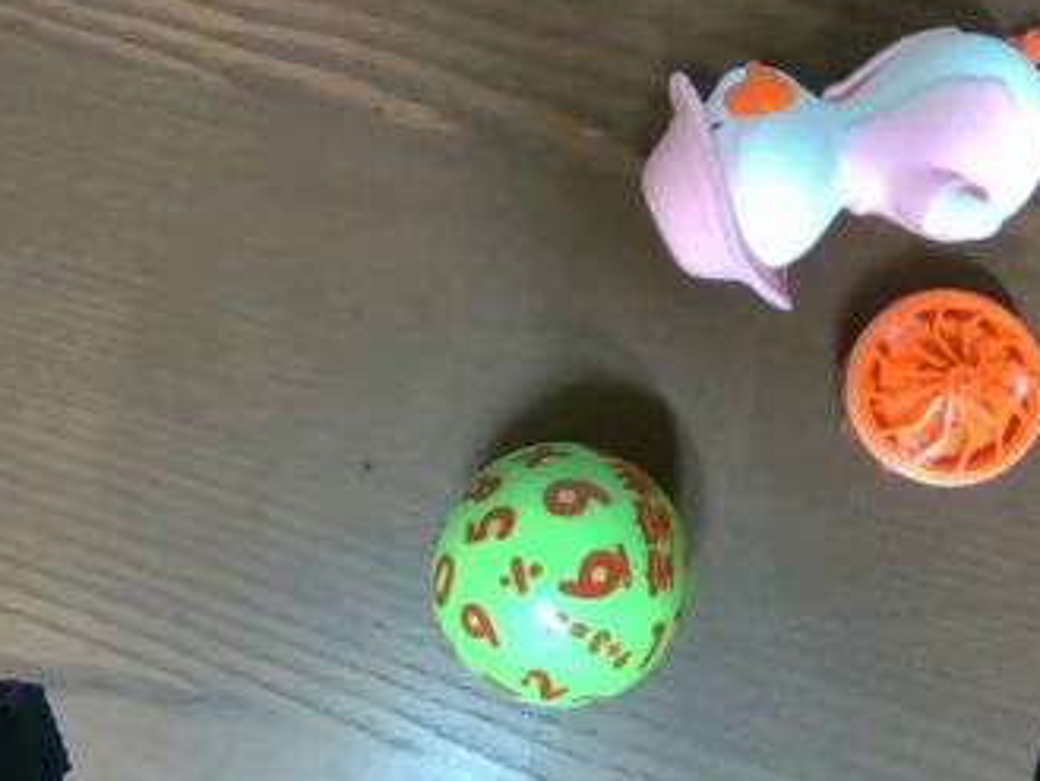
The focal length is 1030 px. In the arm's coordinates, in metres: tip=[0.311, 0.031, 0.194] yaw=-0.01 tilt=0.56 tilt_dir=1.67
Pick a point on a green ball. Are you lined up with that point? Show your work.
Green ball: pixel (561, 564)
Spot straight below the gripper: (564, 584)
Offset right in the image ≈ -0.001 m
Offset up in the image ≈ 0.004 m
Image right, in the arm's axes = (cos(yaw), sin(yaw)) = (cos(-0.01), sin(-0.01)) = (1.000, -0.010)
Image up, in the arm's axes = (-sin(yaw), cos(yaw)) = (0.010, 1.000)
Move = offset right × image right + offset up × image up = -0.001 × (1.000, -0.010) + 0.004 × (0.010, 1.000) = (-0.001, 0.004) m
New position = tip + move = (0.311, 0.031) + (-0.001, 0.004) = (0.310, 0.035) m
Distance to move = √((-0.001)² + 0.004²) = 0.004 m
Lined up (within 0.02 m)? 0.004 < 0.02, so yes
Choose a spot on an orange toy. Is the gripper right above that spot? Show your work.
Orange toy: pixel (946, 371)
Spot straight below the gripper: (564, 584)
Offset right in the image ≈ 0.098 m
Offset up in the image ≈ 0.053 m
Image right, in the arm's axes = (cos(yaw), sin(yaw)) = (cos(-0.01), sin(-0.01)) = (1.000, -0.010)
Image up, in the arm's axes = (-sin(yaw), cos(yaw)) = (0.010, 1.000)
Move = offset right × image right + offset up × image up = 0.098 × (1.000, -0.010) + 0.053 × (0.010, 1.000) = (0.099, 0.052) m
New position = tip + move = (0.311, 0.031) + (0.099, 0.052) = (0.410, 0.083) m
Distance to move = √(0.099² + 0.052²) = 0.112 m
Lined up (within 0.02 m)? 0.112 ≥ 0.02, so no
